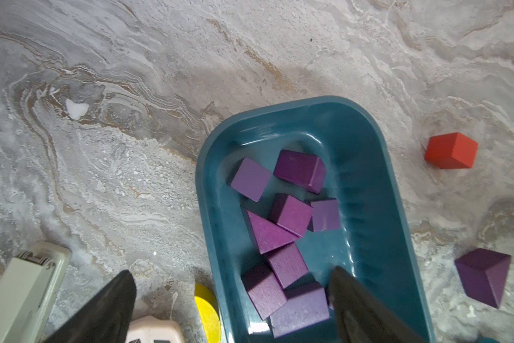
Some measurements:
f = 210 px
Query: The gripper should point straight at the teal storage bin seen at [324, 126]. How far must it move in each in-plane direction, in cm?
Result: 9.6 cm right; 1.5 cm up
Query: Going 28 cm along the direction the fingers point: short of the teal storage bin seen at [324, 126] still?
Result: Nope
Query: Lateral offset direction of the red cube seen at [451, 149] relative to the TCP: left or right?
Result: Right
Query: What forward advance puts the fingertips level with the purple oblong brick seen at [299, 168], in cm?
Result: 12.8 cm
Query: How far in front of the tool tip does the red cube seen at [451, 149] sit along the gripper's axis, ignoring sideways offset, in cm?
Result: 15.0 cm
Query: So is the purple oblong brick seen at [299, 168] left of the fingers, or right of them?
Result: Right
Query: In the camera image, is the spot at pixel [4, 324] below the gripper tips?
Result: Yep
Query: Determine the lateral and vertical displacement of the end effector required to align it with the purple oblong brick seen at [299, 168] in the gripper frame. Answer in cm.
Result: 6.9 cm right; 2.0 cm down
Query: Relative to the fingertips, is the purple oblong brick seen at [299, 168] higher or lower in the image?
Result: Higher
